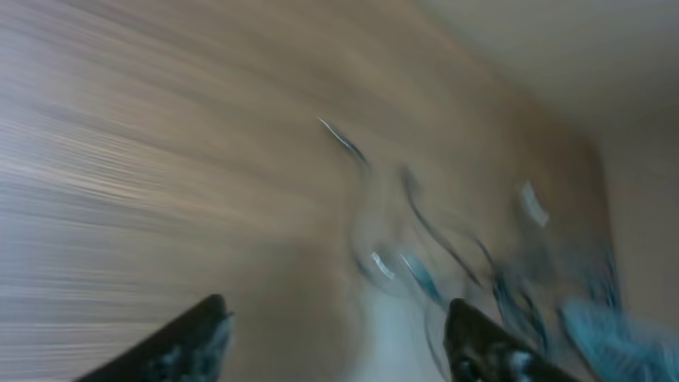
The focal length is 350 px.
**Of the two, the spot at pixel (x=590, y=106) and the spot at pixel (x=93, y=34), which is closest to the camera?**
The spot at pixel (x=93, y=34).

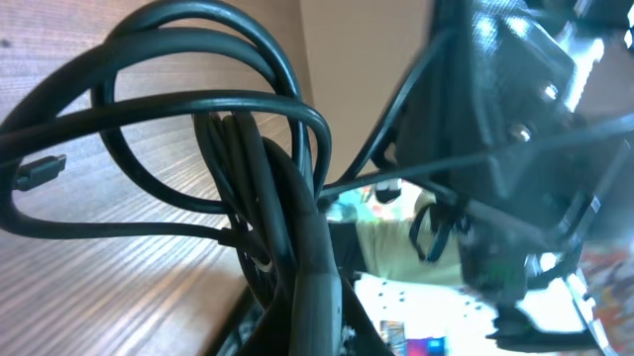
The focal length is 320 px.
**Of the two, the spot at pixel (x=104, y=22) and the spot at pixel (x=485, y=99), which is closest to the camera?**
The spot at pixel (x=485, y=99).

